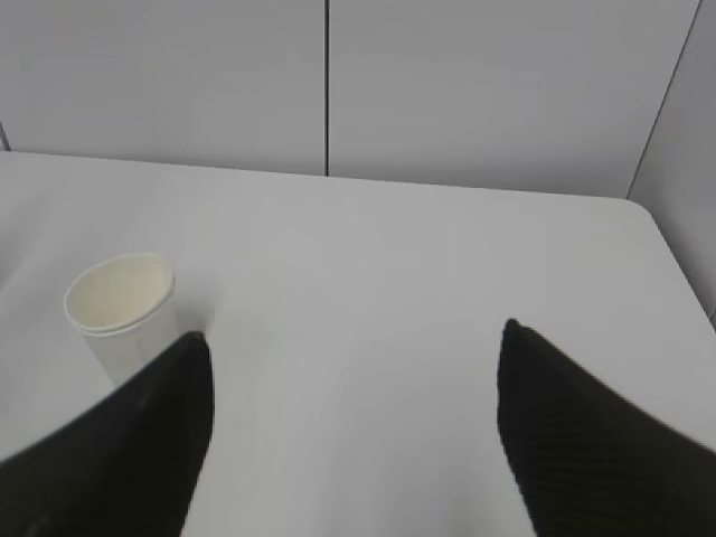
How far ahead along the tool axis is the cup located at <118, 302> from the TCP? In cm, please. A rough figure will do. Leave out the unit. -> 27
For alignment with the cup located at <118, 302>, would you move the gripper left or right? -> left
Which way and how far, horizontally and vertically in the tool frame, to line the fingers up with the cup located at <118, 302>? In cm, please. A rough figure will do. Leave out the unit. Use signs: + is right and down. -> (-18, 14)
